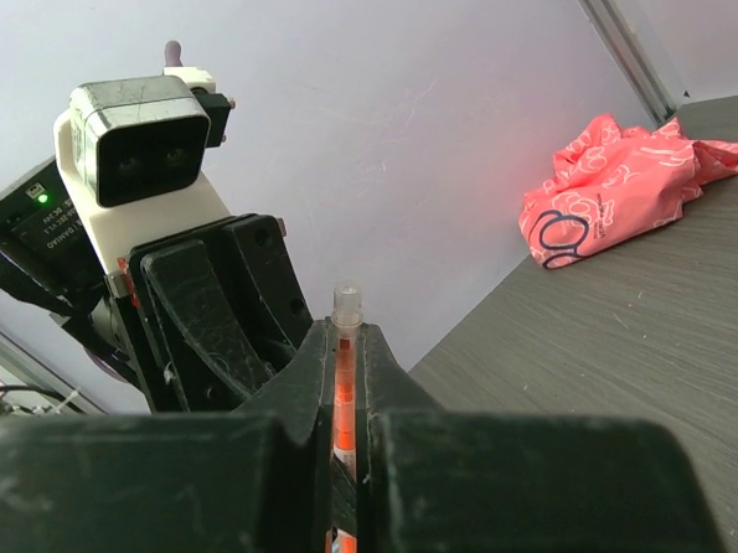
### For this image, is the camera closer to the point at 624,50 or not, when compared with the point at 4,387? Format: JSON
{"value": false}

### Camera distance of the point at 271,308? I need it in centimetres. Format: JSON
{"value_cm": 19.4}

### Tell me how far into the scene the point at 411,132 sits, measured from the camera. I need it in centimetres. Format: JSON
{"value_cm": 76.6}

